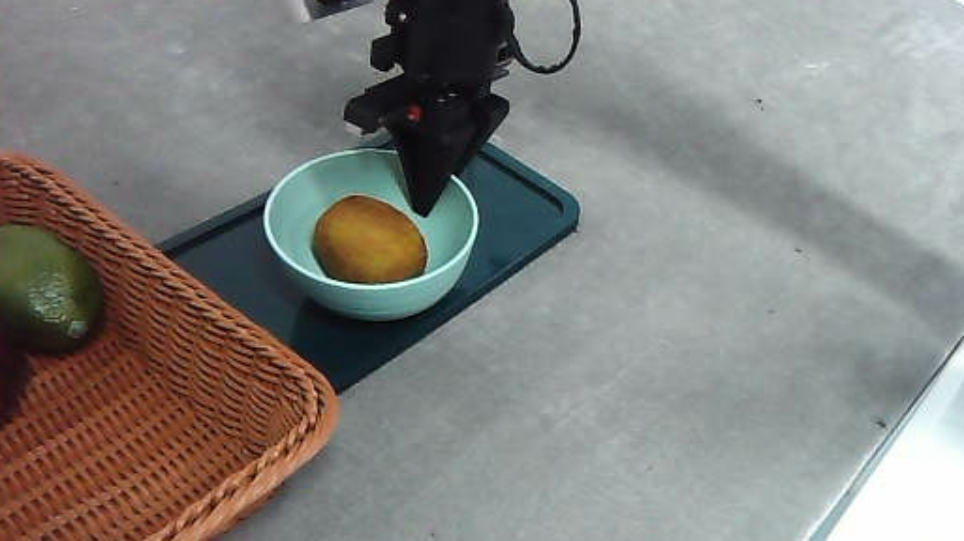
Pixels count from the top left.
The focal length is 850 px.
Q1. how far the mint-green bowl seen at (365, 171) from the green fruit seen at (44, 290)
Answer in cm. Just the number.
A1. 19.4

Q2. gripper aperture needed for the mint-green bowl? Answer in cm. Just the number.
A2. 12.0

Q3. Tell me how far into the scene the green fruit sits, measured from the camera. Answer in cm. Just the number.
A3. 43.2

